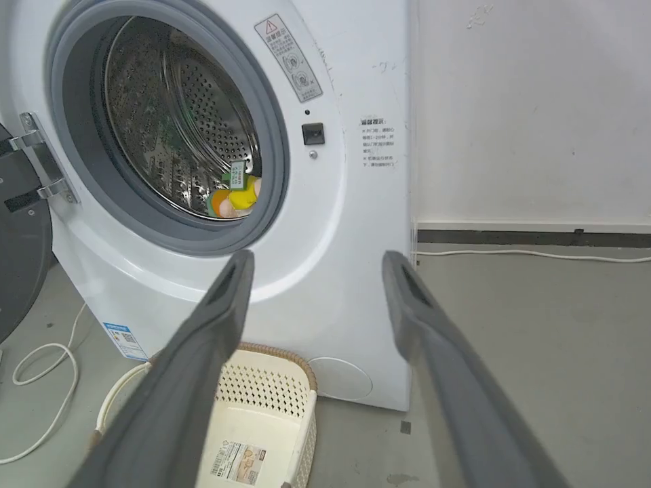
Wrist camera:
### Which is closer to where the photo was taken from, the spot located at column 234, row 195 or the surface at column 554, row 314? Format: JSON
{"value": "spot located at column 234, row 195"}

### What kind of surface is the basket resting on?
The basket is resting on a smooth grey floor.

### closer to camera: the white wall located at column 555, row 102 or the surface at column 641, row 381? Format: JSON
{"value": "surface at column 641, row 381"}

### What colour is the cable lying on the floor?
The cable is white.

### Do you think the surface at column 456, row 28 or the surface at column 46, row 74 is closer to the camera? Format: JSON
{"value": "surface at column 46, row 74"}

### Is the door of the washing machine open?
Yes, the washing machine's door is open.

